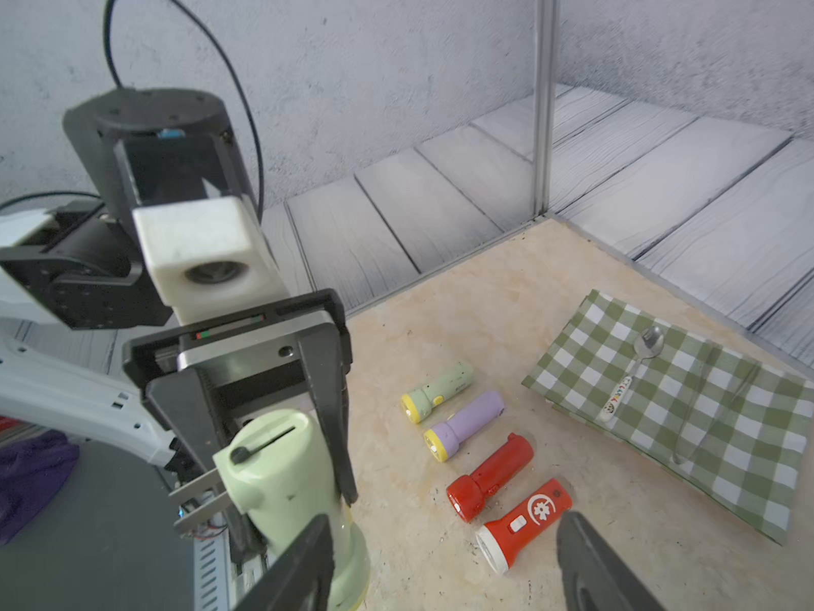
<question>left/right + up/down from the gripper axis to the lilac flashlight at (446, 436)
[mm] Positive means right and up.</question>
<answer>-6, -239</answer>
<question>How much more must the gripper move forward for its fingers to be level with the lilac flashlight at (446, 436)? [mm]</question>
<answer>285</answer>
